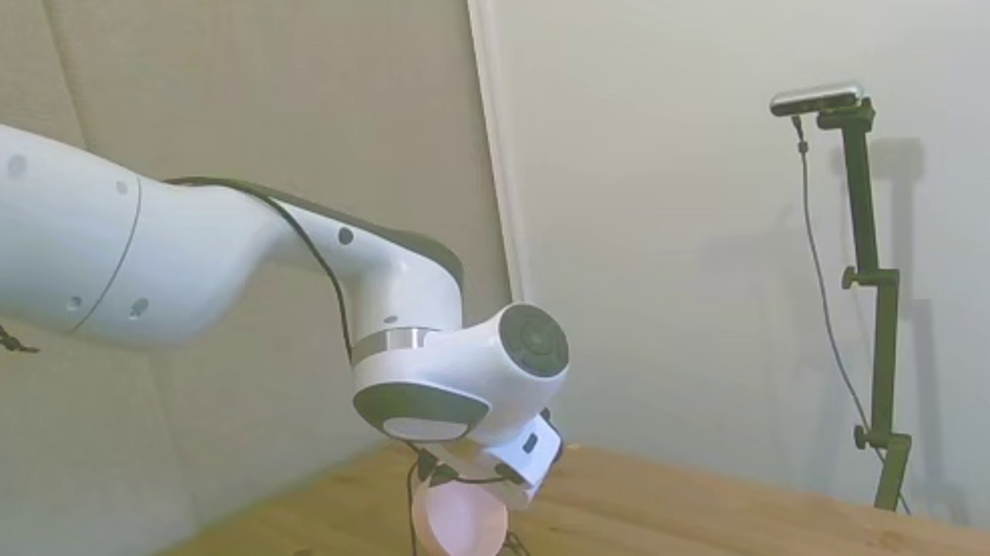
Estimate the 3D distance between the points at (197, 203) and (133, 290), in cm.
7.7
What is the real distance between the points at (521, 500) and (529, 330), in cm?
23.8
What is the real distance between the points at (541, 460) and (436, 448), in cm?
12.2
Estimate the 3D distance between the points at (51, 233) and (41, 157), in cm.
4.4
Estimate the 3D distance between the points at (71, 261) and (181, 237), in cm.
6.2
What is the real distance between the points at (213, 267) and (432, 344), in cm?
18.8
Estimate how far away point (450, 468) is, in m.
0.852
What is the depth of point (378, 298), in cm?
65.9
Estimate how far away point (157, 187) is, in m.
0.487
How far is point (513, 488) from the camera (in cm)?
80.5
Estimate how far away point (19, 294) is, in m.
0.430
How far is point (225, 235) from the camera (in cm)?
51.2
